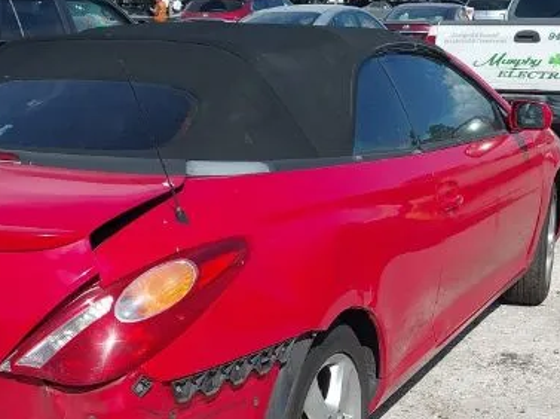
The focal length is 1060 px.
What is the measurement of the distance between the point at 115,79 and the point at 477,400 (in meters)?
2.18

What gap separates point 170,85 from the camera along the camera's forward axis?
3.80 meters

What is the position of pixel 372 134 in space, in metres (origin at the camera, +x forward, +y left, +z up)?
(3.99, -0.34, 0.28)

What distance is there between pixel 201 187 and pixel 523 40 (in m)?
8.15

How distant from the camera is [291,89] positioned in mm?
3800

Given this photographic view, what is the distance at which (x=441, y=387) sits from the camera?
4958 mm

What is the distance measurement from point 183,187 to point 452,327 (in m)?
1.89

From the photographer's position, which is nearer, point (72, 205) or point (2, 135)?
point (72, 205)

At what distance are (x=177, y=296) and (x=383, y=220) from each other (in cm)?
115

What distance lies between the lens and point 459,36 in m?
11.2

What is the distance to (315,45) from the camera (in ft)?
13.4

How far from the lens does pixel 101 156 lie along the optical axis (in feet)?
11.4

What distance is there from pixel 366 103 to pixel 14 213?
1657 millimetres

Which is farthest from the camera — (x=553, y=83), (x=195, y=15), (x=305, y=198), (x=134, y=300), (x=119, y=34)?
(x=195, y=15)

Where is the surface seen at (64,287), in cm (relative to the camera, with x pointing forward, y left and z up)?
(265, 54, -20)

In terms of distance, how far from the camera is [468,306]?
4.75 metres

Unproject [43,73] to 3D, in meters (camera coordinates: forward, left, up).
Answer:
(4.17, 0.93, 0.54)

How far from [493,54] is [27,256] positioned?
28.9 ft

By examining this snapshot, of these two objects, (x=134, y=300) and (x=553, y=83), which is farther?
(x=553, y=83)

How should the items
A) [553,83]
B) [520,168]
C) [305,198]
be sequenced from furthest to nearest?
[553,83], [520,168], [305,198]

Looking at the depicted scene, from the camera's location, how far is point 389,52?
449 centimetres

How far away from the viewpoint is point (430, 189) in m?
4.13
